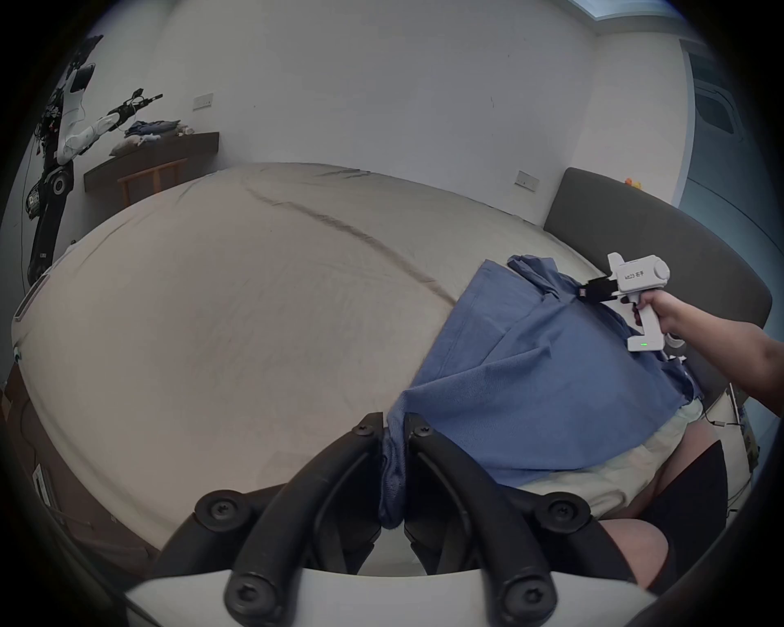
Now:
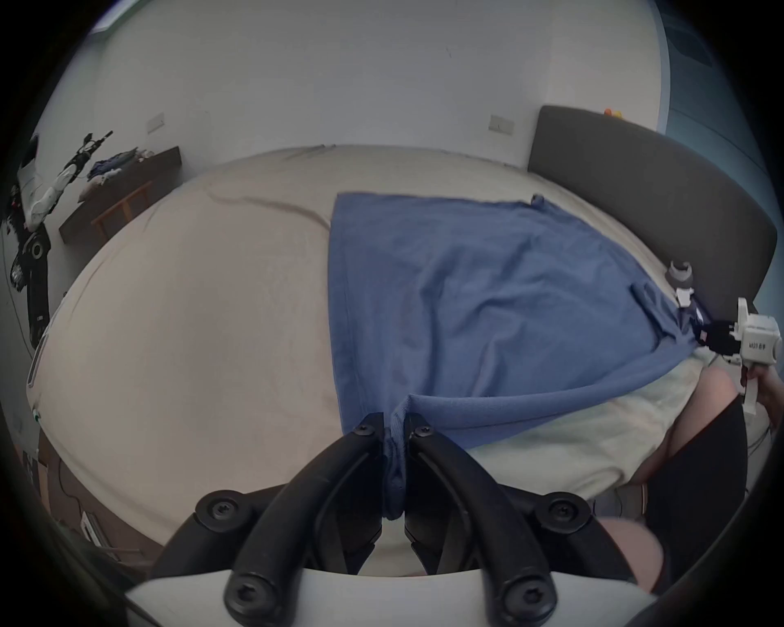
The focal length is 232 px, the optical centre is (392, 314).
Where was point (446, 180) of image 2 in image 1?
[475, 230]
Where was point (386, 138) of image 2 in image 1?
[418, 175]
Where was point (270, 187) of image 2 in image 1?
[312, 199]
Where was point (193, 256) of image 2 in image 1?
[235, 247]
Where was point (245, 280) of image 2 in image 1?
[297, 286]
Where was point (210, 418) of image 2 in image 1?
[257, 417]
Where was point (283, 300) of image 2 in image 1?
[340, 315]
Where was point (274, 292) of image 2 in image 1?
[329, 304]
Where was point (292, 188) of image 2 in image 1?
[335, 206]
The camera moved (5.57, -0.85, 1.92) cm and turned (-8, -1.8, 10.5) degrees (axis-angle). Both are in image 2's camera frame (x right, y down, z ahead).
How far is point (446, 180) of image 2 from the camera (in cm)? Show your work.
Match in image 1: (475, 230)
Lens distortion: too large to triangulate
Depth by eye ≈ 54.0 cm
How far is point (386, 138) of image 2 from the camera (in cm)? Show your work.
Match in image 1: (418, 175)
Lens distortion: too large to triangulate
Depth by eye ≈ 104.2 cm
